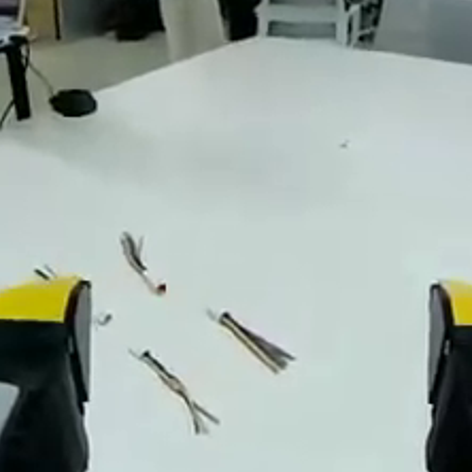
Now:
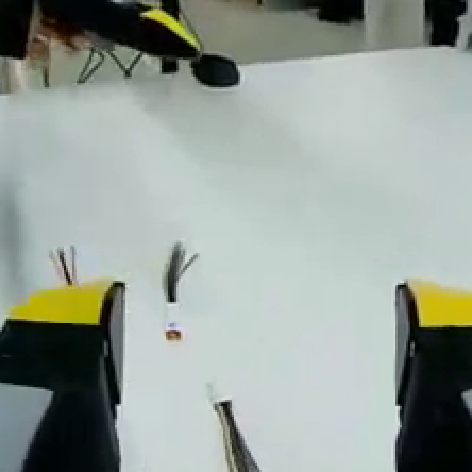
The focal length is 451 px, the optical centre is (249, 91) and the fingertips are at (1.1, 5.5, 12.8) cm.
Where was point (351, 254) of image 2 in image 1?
[253, 208]
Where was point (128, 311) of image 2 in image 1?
[95, 309]
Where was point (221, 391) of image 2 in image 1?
[218, 309]
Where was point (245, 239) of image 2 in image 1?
[170, 217]
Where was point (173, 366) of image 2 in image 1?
[166, 313]
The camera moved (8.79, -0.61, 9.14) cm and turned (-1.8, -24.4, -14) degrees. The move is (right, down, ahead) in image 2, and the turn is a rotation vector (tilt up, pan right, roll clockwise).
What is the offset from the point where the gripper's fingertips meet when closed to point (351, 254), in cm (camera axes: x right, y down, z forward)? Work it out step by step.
Match in image 1: (253, 208)
Lens distortion: too large to triangulate
Depth ≈ 34.8 cm
Right of the camera ≈ 8.4 cm
Down from the camera ≈ 13.4 cm
From the fingertips = (right, down, depth) − fingertips = (8.4, 13.4, 34.8) − (1.1, 5.5, 12.8) = (7.3, 7.9, 22.0) cm
Between the fingers? no
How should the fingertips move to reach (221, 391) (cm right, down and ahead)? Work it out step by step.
Match in image 1: (218, 309)
Lens distortion: large, but it has little effect on this depth
Without the rotation = (218, 309) rotated by (1.8, 24.4, 14) degrees = (361, 309)
Shift in x = 361 − 221 = 140 px
Pixels from centre = 361 − 249 = 112 px
Depth = (focal length × move right − pixels from centre × move ahead) ÷ shift = (451 × 8.79 − 112 × 9.14) ÷ 140 = (3964.29 − 1023.68) ÷ 140 = 2940.61 ÷ 140 = 21.0 cm
Right of the camera ≈ -1.6 cm
Down from the camera ≈ 16.7 cm
From the fingertips = (right, down, depth) − fingertips = (-1.6, 16.7, 21.0) − (1.1, 5.5, 12.8) = (-2.7, 11.2, 8.2) cm
Between the fingers? no
